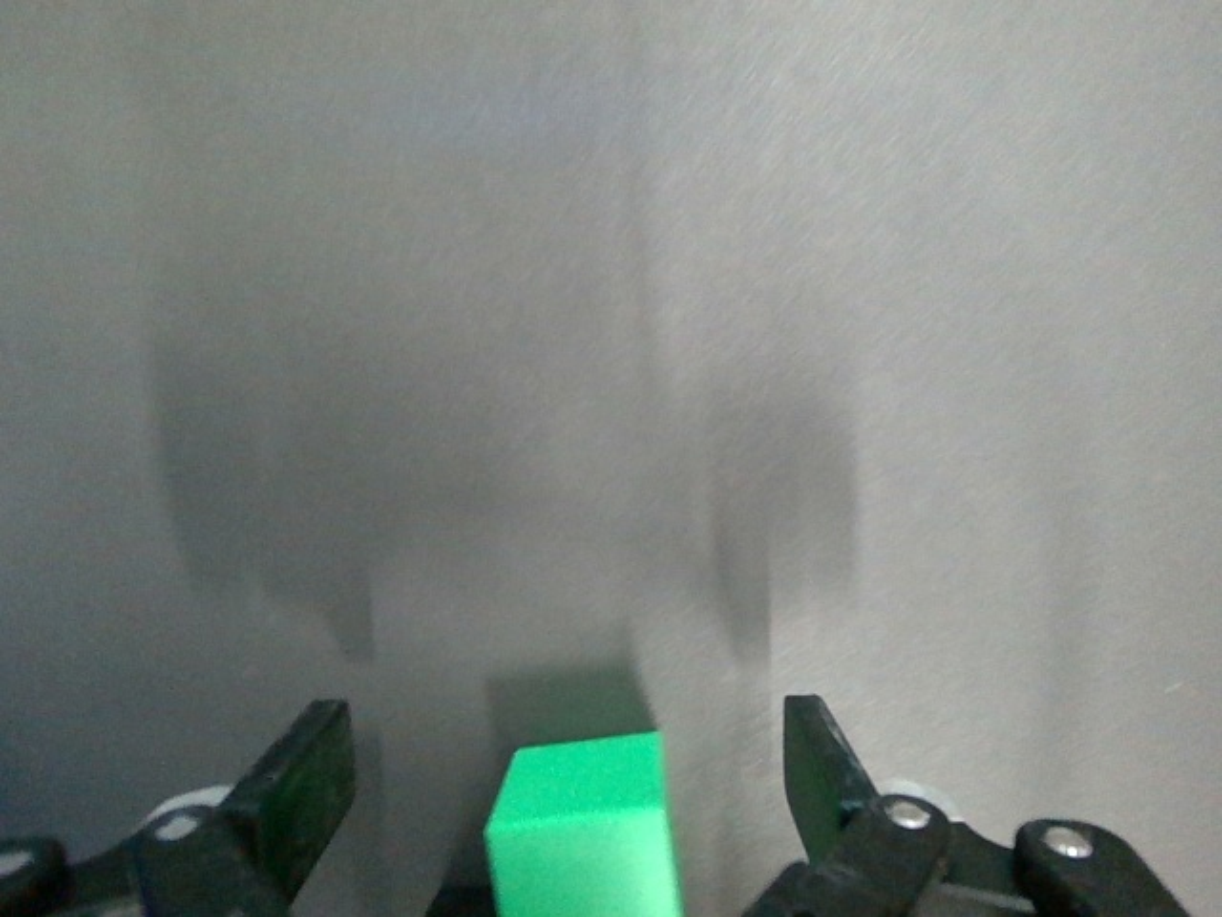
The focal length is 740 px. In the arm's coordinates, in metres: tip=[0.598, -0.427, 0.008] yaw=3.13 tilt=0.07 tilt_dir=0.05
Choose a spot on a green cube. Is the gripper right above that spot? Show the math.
Green cube: at (583, 826)
Going straight down, the gripper lands at: (570, 746)
Error right in the image ≈ 0.006 m
Error up in the image ≈ -0.003 m
Image right, in the arm's axes = (cos(yaw), sin(yaw)) = (cos(3.13), sin(3.13)) = (-1.000, 0.012)
Image up, in the arm's axes = (-sin(yaw), cos(yaw)) = (-0.012, -1.000)
Move = error right * image right + error up * image up = 0.006 * (-1.000, 0.012) + (-0.003) * (-0.012, -1.000) = (-0.006, 0.003) m
Goal = tip + move = (0.598, -0.427) + (-0.006, 0.003) = (0.592, -0.424) m
Length of the move = sqrt((-0.006)^2 + 0.003^2) = 0.007 m
Lined up (within 0.02 m)? 0.007 < 0.02, so yes
